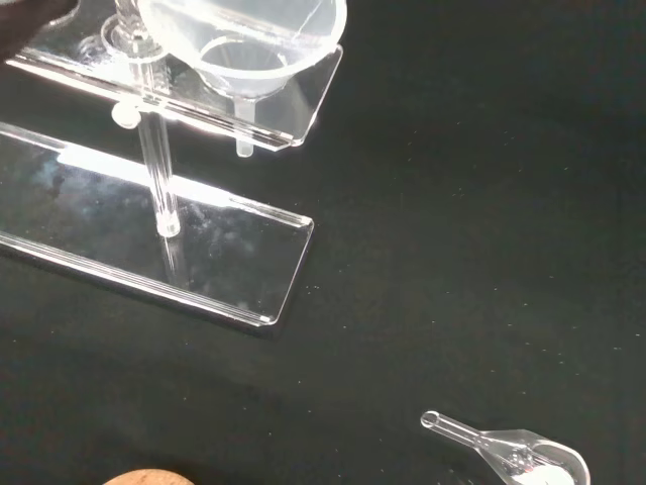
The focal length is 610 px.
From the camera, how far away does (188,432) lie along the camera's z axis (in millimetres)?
376

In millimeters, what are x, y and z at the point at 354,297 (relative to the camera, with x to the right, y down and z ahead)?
(21, 39, 441)

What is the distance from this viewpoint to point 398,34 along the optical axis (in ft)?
2.014

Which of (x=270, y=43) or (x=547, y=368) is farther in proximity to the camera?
(x=547, y=368)

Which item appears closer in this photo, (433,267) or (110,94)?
(110,94)

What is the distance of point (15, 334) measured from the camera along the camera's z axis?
0.399 m

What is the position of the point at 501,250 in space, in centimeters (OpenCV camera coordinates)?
(13.6, 0.5, 48.0)

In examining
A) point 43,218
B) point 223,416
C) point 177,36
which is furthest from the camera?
point 43,218

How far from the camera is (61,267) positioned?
429 millimetres

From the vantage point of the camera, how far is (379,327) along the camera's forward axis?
43.0 cm

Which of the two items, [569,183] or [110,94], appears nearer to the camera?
[110,94]

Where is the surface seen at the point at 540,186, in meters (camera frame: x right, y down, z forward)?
(0.181, -0.048, 0.522)

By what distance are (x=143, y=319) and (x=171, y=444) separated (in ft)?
0.283

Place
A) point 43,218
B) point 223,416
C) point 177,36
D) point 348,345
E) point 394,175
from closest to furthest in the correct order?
point 177,36, point 223,416, point 348,345, point 43,218, point 394,175

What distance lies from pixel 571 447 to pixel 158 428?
0.260m

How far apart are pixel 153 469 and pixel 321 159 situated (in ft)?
0.883

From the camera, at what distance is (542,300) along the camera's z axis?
45.8 cm

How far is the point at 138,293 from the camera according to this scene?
424 millimetres

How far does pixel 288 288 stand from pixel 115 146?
18.8 centimetres

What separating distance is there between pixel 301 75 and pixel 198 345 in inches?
7.72

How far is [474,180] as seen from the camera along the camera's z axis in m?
0.517

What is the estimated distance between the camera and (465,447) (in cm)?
39.0

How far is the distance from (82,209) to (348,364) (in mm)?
226
